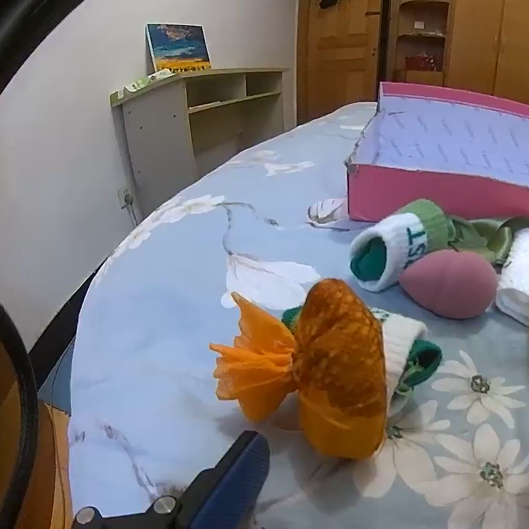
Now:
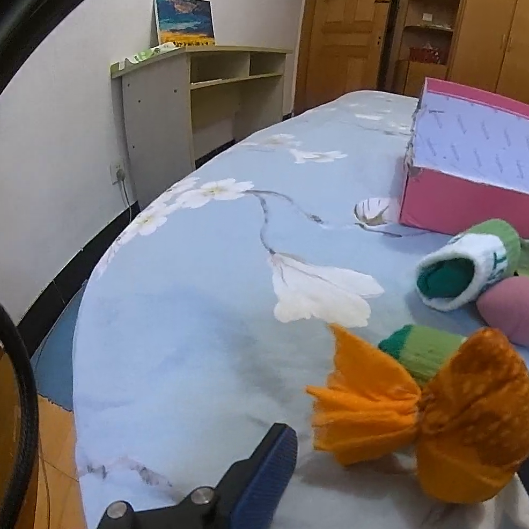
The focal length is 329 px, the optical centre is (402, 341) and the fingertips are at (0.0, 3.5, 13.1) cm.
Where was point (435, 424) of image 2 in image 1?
[297, 370]
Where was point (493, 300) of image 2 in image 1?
[414, 274]
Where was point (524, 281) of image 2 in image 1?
[450, 254]
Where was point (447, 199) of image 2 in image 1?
[389, 191]
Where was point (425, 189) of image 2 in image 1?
[365, 184]
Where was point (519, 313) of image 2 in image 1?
[439, 283]
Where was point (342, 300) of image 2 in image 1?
[282, 287]
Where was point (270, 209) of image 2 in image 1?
[234, 217]
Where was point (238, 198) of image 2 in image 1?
[209, 210]
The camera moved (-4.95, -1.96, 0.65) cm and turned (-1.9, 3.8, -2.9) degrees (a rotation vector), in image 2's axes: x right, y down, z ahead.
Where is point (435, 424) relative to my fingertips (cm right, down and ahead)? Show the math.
In image 1: (297, 370)
Lens distortion: small
Without the rotation = (297, 370) rotated by (1.9, -3.8, 2.9) degrees = (272, 354)
Parallax in x = 272 − 435 = -163 px
Pixels from centre = 272 − 402 = -130 px
Depth = (focal length × move right − pixels from centre × move ahead) ÷ parallax = (329 × (-4.95) − (-130) × 0.65) ÷ (-163) = (-1628.55 − (-84.5)) ÷ (-163) = -1544.05 ÷ (-163) = 9.5 cm
Right of the camera = (x − centre x) × depth ÷ focal length = (435 − 402) × 9.5 ÷ 329 = 1.0 cm
Down from the camera = (y − centre y) × depth ÷ focal length = (424 − 341) × 9.5 ÷ 329 = 2.4 cm
From the fingertips = (right, down, depth) − fingertips = (1.0, 2.4, 9.5) − (0.0, 3.5, 13.1) = (1.0, -1.1, -3.6) cm
Would closing now pinch that exact spot? no
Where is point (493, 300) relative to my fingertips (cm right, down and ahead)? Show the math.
In image 1: (414, 274)
Lens distortion: small
Without the rotation = (414, 274) rotated by (1.9, -3.8, 2.9) degrees = (396, 263)
Parallax in x = 396 − 493 = -97 px
Pixels from centre = 396 − 402 = -6 px
Depth = (focal length × move right − pixels from centre × move ahead) ÷ parallax = (329 × (-4.95) − (-6) × 0.65) ÷ (-97) = (-1628.55 − (-3.9)) ÷ (-97) = -1624.65 ÷ (-97) = 16.7 cm
Right of the camera ≈ 4.8 cm
Down from the camera ≈ -2.1 cm
From the fingertips = (right, down, depth) − fingertips = (4.8, -2.1, 16.7) − (0.0, 3.5, 13.1) = (4.8, -5.6, 3.6) cm
Would closing now pinch that exact spot? no
